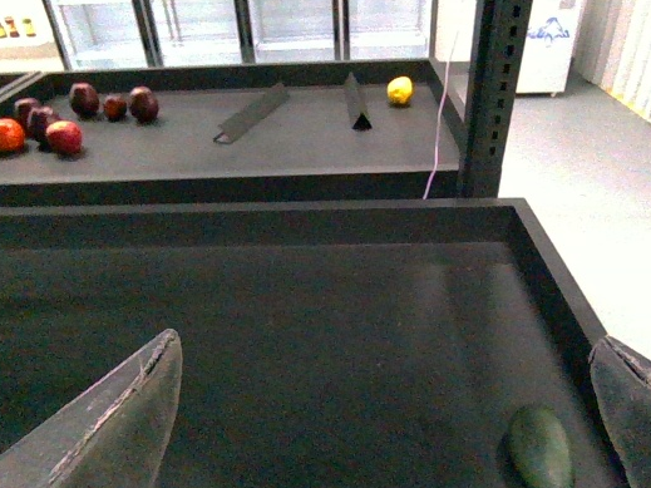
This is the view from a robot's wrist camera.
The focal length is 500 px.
How far forward along the gripper's axis does the dark green fruit at pixel [541, 457] sit relative to the gripper's fingertips? Tell me briefly. Answer: 22.0 cm or so.
Estimate the left/right move needed to align the gripper with the dark green fruit at pixel [541, 457]. Tell me briefly. Answer: Just about 17.2 cm to the right.
In the wrist-mounted camera's frame, is an up or a down shift needed to point at the dark green fruit at pixel [541, 457]? Tell me briefly. Answer: In the picture, down.
